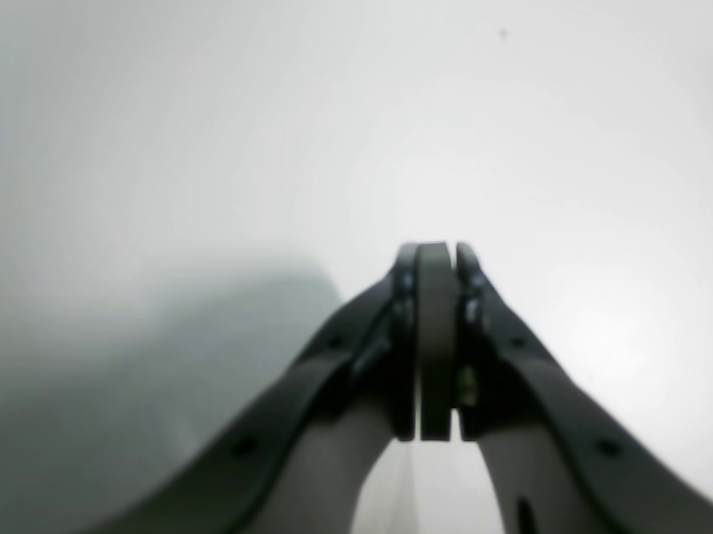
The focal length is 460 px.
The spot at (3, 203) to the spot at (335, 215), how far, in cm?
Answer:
Approximately 9.8 cm.
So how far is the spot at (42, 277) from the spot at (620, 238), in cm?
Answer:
18.5 cm
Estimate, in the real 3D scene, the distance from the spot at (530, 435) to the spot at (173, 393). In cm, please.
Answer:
About 11.2 cm, straight-line.
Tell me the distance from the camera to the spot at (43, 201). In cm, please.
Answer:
About 15.6 cm.
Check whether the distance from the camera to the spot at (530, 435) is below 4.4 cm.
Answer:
nope
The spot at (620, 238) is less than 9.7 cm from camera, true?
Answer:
nope
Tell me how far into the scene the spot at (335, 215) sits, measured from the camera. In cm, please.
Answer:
Roughly 15.6 cm.
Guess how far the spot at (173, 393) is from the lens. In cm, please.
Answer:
Roughly 14.7 cm.
